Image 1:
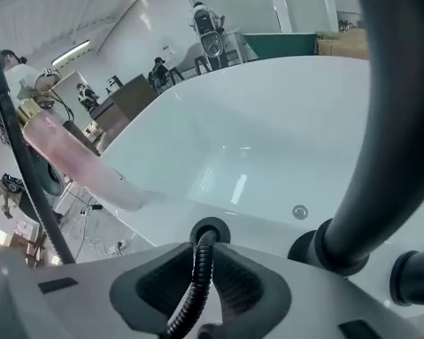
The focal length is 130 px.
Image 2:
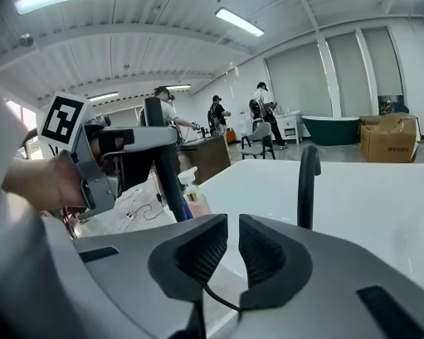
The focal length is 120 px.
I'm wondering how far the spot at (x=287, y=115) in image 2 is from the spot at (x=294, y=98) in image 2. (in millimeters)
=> 702 mm
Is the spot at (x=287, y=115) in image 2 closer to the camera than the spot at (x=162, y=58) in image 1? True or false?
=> true
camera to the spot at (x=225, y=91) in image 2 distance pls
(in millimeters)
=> 4149 mm
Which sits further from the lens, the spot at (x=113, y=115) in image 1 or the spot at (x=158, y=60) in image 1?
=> the spot at (x=158, y=60) in image 1
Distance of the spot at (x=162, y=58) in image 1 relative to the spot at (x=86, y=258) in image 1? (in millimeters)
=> 4406 mm
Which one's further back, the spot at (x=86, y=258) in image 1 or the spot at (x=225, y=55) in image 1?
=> the spot at (x=225, y=55) in image 1
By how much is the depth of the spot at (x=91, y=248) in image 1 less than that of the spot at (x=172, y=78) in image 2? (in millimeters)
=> 2536 mm
